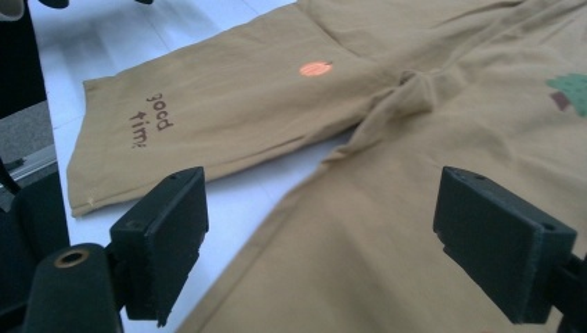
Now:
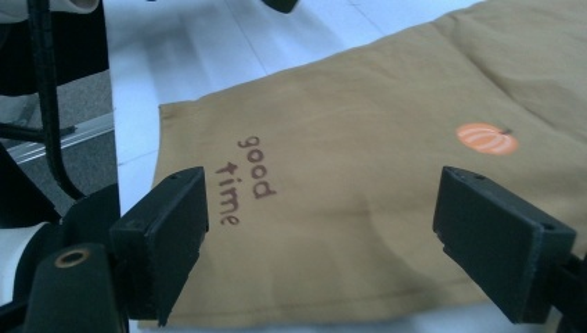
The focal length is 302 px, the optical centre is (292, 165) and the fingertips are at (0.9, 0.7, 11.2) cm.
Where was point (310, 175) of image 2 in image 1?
[198, 110]
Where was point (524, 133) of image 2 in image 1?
[339, 62]
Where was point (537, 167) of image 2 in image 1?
[340, 78]
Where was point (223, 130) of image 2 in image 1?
[136, 92]
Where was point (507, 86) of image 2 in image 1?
[337, 37]
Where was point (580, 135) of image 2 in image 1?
[371, 57]
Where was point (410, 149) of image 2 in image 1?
[268, 84]
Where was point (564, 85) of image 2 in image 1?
[371, 32]
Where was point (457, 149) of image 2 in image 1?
[296, 77]
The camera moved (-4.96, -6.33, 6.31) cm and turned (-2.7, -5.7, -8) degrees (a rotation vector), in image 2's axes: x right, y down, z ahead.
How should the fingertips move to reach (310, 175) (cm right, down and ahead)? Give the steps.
In image 1: (198, 110)
Lens distortion: small
Without the rotation = (198, 110) rotated by (2.7, 5.7, 8) degrees = (239, 86)
Shift in y = 86 - 175 = -89 px
Pixels from centre = 86 - 165 = -79 px
Depth = (focal length × move down - pixels from centre × move ahead) / shift = (302 × (-6.33) - (-79) × 6.31) / (-89) = (-1911.66 - (-498.49)) / (-89) = -1413.17 / (-89) = 15.9 cm
Right of the camera = (x - centre x) × depth / focal length = (310 - 292) × 15.9 / 302 = 0.9 cm
Down from the camera = (y - centre y) × depth / focal length = (175 - 165) × 15.9 / 302 = 0.5 cm
From the fingertips = (right, down, depth) - fingertips = (0.9, 0.5, 15.9) - (0.9, 0.7, 11.2) = (0.0, -0.2, 4.7) cm
Between the fingers? no
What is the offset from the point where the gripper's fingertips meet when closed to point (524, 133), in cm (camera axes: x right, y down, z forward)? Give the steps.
In image 1: (339, 62)
Lens distortion: small
Without the rotation = (339, 62) rotated by (2.7, 5.7, 8) degrees = (387, 53)
Shift in x = 387 - 524 = -137 px
Pixels from centre = 387 - 292 = 95 px
Depth = (focal length × move right - pixels from centre × move ahead) / shift = (302 × (-4.96) - 95 × 6.31) / (-137) = (-1497.92 - 599.45) / (-137) = -2097.37 / (-137) = 15.3 cm
Right of the camera = (x - centre x) × depth / focal length = (524 - 292) × 15.3 / 302 = 11.8 cm
Down from the camera = (y - centre y) × depth / focal length = (133 - 165) × 15.3 / 302 = -1.6 cm
From the fingertips = (right, down, depth) - fingertips = (11.8, -1.6, 15.3) - (0.9, 0.7, 11.2) = (10.9, -2.3, 4.1) cm
Between the fingers? no
